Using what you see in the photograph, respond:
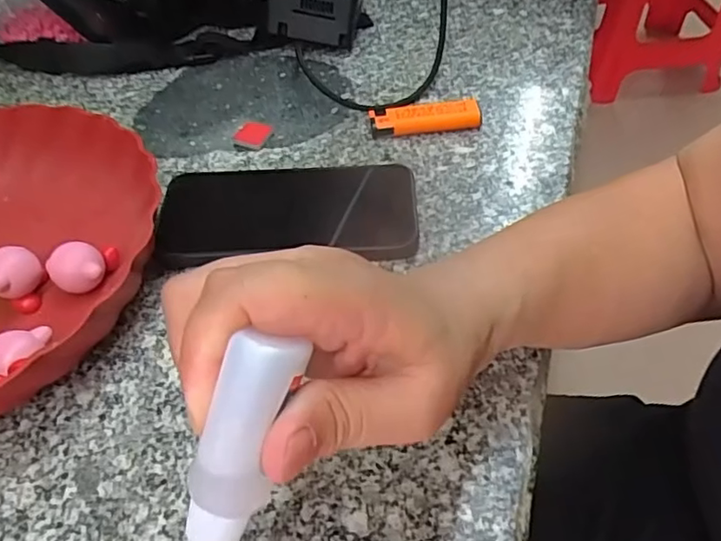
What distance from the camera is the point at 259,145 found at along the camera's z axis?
1.396ft

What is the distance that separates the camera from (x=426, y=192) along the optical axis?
383mm

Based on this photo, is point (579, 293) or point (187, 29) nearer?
point (579, 293)

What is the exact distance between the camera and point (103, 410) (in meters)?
0.29

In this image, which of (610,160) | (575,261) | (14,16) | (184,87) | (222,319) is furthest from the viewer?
(610,160)

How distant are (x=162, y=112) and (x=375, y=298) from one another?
0.37m

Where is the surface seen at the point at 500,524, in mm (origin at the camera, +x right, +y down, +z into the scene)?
(59, 107, 243)

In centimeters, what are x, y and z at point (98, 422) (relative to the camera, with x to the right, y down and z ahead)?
(-13.0, 7.6, 28.5)

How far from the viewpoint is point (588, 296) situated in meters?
0.26

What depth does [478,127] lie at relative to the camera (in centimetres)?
42.1

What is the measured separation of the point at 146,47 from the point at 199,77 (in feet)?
0.20

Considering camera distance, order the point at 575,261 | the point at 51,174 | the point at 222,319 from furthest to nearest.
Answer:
the point at 51,174
the point at 575,261
the point at 222,319

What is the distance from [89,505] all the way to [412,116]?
31.4cm

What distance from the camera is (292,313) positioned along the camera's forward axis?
155 millimetres

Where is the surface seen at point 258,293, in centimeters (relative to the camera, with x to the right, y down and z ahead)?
(-2.7, 0.6, 15.1)

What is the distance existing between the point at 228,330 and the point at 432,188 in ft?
0.85

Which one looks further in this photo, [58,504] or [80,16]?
[80,16]

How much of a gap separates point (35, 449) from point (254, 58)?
369mm

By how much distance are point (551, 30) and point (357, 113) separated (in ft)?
0.67

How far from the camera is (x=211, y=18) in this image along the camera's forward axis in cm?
54.2

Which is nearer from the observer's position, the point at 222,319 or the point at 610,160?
the point at 222,319

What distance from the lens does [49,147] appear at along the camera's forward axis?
1.280 ft

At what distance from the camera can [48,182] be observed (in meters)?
0.39
